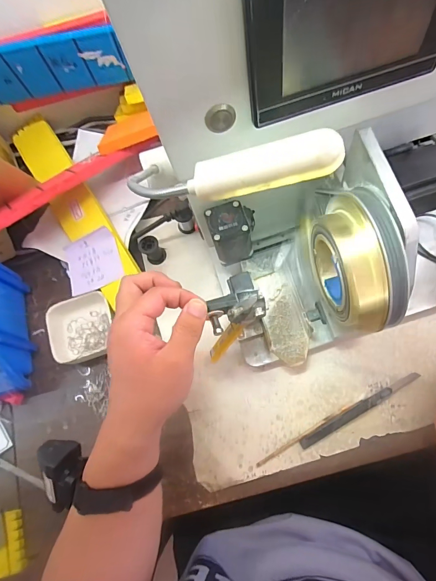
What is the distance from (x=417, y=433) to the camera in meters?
0.353

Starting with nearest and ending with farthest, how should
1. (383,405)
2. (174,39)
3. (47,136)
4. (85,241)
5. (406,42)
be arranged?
(174,39)
(406,42)
(383,405)
(85,241)
(47,136)

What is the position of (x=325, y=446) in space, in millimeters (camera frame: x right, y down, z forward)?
(130, 190, 367)

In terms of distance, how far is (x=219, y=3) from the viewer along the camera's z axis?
201 mm

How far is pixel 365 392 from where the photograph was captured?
0.383m

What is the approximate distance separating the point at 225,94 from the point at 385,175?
4.92 inches

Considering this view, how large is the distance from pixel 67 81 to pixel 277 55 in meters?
0.383

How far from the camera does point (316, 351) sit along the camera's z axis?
0.396 meters

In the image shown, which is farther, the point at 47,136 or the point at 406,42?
the point at 47,136

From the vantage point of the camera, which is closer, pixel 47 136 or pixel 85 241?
pixel 85 241

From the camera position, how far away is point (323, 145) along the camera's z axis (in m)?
0.181

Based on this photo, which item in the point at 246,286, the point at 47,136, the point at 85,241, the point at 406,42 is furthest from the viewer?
the point at 47,136

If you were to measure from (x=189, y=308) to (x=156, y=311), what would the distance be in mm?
28

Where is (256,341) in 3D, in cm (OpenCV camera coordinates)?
(5.0, 6.6, 40.3)

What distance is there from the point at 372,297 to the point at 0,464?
487 mm

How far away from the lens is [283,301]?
1.357ft

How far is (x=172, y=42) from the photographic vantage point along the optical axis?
21.0 centimetres

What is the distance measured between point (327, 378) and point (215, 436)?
0.516 feet

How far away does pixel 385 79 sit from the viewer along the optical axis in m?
0.251

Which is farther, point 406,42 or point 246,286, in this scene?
point 246,286

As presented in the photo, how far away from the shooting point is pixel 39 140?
57.3 cm

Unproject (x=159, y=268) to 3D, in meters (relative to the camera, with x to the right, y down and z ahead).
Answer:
(-0.078, -0.024, 0.501)

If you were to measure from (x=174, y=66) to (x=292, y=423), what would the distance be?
13.95 inches
